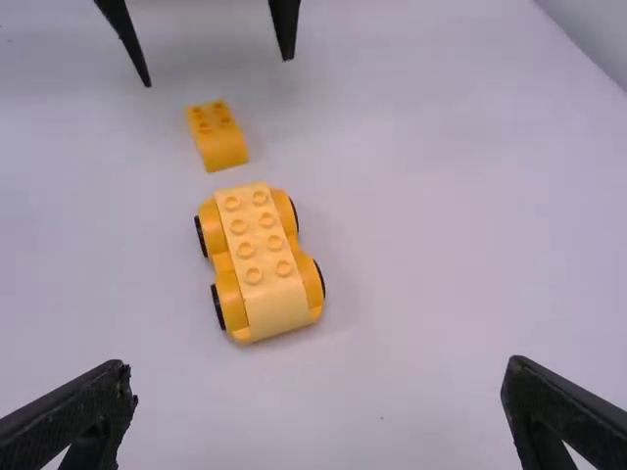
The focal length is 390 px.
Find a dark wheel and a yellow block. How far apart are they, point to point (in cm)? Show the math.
Dark wheel: at (197, 219), depth ≈ 22.6 cm
Yellow block: at (218, 137), depth ≈ 27.0 cm
Gap across the image ≈ 6.0 cm
Depth gap = 27.0 - 22.6 = 4.4 cm
Total distance = √(gap across the image² + depth gap²) = √(6.0² + 4.4²) = 7.4 cm
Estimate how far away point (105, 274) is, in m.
0.231
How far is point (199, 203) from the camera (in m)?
0.265
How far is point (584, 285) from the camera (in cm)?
26.3
